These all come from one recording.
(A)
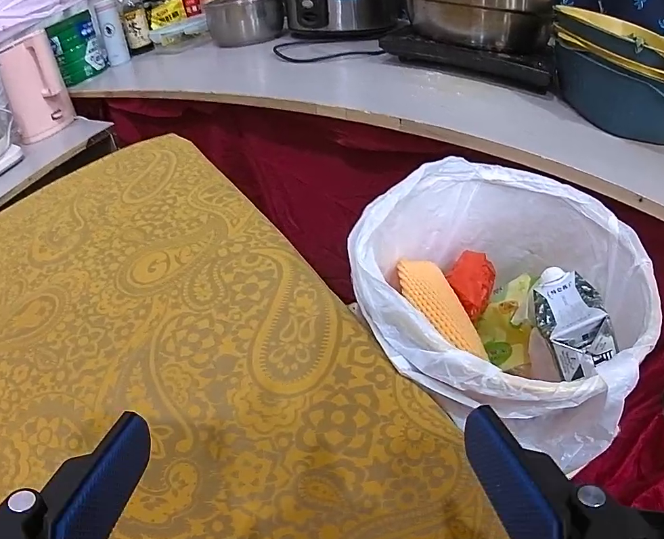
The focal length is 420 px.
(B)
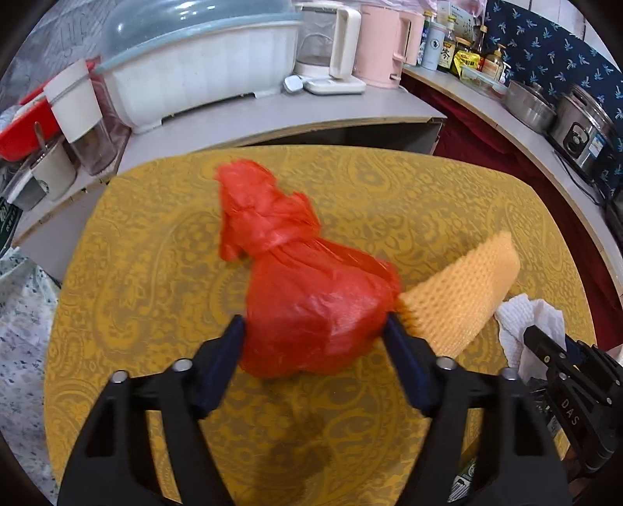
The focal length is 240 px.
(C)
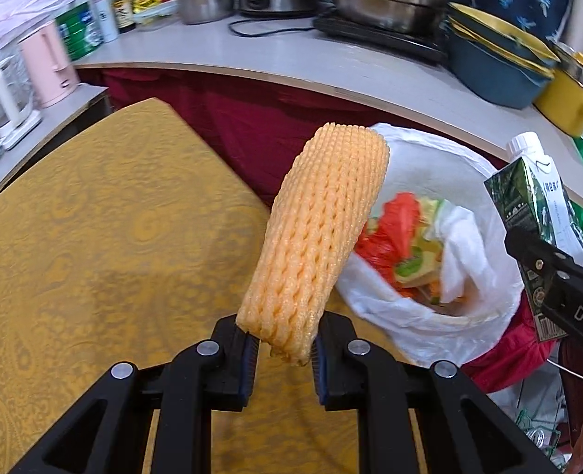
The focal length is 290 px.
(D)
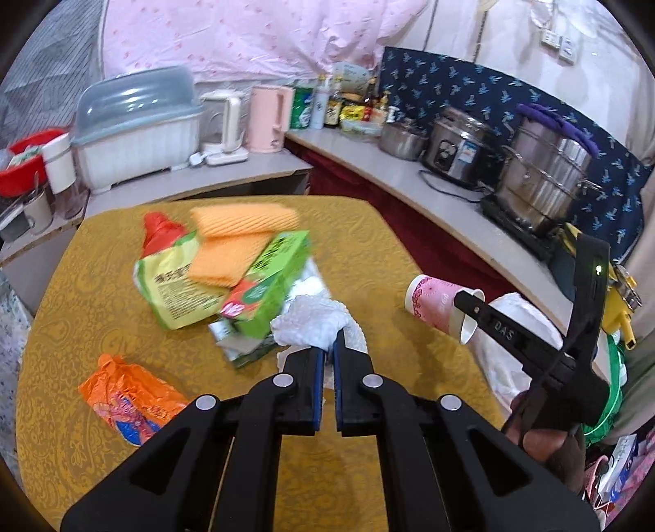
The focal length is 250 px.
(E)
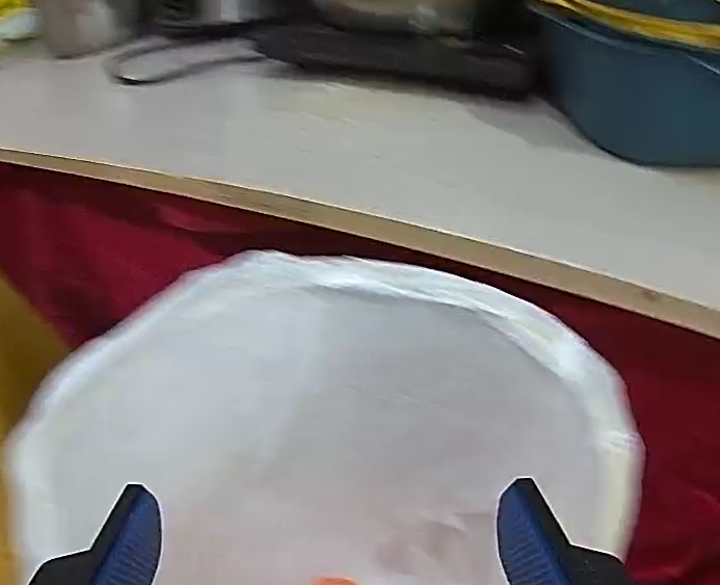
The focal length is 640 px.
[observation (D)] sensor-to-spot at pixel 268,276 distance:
24.6 centimeters.
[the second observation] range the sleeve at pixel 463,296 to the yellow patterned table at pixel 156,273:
22.3 centimeters.
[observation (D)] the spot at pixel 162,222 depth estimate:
32.3 centimeters.
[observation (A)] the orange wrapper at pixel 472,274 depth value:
38.7 centimeters.
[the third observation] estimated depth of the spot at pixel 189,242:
25.8 centimeters.
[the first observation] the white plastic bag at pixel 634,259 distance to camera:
28.6 centimeters.
